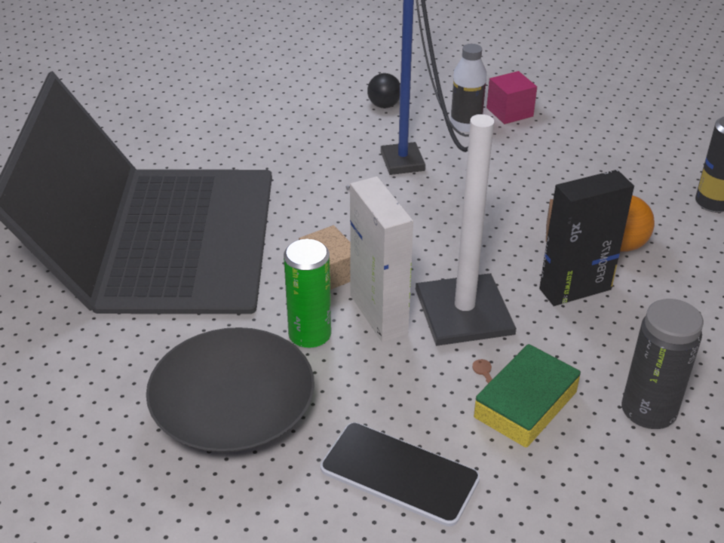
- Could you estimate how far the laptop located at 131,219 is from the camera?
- 1.40 meters
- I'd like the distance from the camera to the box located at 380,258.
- 1.16 meters
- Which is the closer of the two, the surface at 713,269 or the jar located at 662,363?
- the jar located at 662,363
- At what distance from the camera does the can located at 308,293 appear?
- 1.16 meters
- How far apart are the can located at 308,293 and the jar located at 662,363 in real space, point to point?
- 0.40 meters
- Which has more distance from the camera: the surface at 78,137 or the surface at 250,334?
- the surface at 78,137
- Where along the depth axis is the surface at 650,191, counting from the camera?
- 1.48 meters
